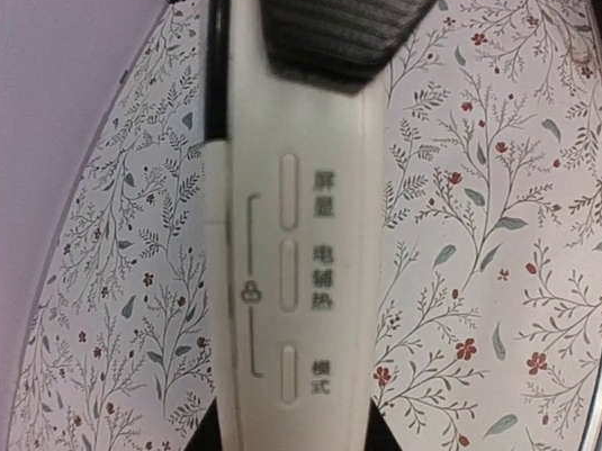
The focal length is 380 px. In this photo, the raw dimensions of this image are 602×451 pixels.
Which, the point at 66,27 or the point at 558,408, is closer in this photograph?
the point at 558,408

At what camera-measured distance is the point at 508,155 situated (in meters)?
0.321

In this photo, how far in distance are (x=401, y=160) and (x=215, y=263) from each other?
334 mm

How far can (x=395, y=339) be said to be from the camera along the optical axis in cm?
31.2

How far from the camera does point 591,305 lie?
25.4cm

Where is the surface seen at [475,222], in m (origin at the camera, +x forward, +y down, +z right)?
(0.316, -0.002, 0.154)

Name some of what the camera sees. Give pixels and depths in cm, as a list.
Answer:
- remote control [295, 276]: 5.1 cm

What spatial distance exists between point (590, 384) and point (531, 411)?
0.180 feet

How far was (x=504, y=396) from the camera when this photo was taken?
0.859ft

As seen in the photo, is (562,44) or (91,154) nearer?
(562,44)

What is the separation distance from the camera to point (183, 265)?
0.417m

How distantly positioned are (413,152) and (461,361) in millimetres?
198

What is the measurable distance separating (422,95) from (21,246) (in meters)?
0.607

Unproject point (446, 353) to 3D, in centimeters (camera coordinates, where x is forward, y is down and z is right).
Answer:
(29.2, 10.7, 12.0)

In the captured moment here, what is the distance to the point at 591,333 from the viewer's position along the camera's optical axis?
9.75 inches

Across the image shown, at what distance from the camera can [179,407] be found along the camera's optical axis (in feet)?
1.192

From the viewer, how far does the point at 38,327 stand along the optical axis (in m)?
0.487

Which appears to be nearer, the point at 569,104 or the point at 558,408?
the point at 558,408
